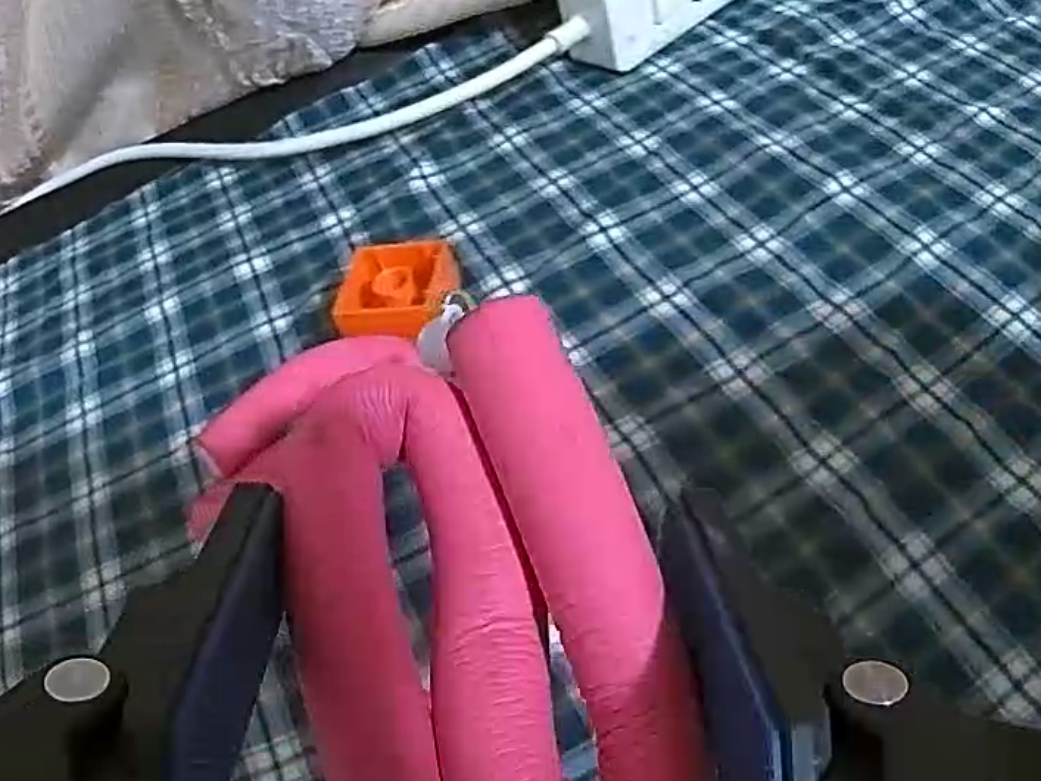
> Do you know how wide the orange brick near (395, 288) is?
3.8 centimeters
> If you stretched a string from the plaid tablecloth near (837, 227) straight to the folded pink foam tube near (495, 597), how long would it be?
21.7 centimeters
> The folded pink foam tube near (495, 597) and the orange brick near (395, 288): which one is nearer to the camera?
the folded pink foam tube
